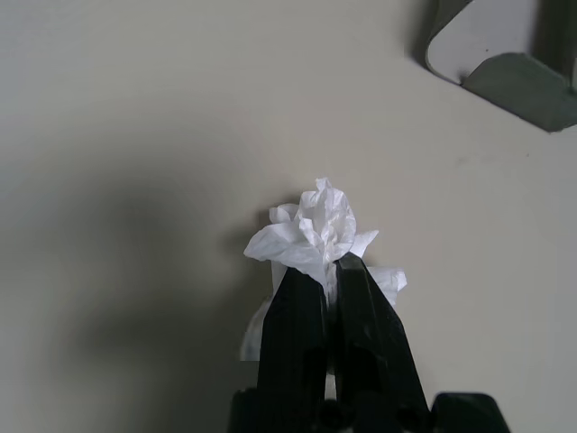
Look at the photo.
> For this image, determine the depth of pixel (498, 86). Tell me briefly.
Around 17.2 centimetres.
> I'd like to know which is nearer the camera: pixel (371, 45) or pixel (240, 325). Tell me briefly.
Pixel (240, 325) is closer to the camera.
> What is the true 3D distance from pixel (187, 177) to pixel (240, 325)? Tell me briefly.
About 6.0 centimetres.
> What is the depth value of pixel (187, 177)? Tell me briefly.
The camera is 13.8 centimetres from pixel (187, 177).
> How far does the camera sit from pixel (151, 64)? Tell me briefly.
It's about 14.6 centimetres away.
> What's the distance from my viewpoint to pixel (452, 329)? Tell me briefly.
Pixel (452, 329) sits about 14.6 centimetres away.
> What's the z-distance of pixel (340, 121) from the camera? Tell me briefly.
15.9 centimetres, roughly.
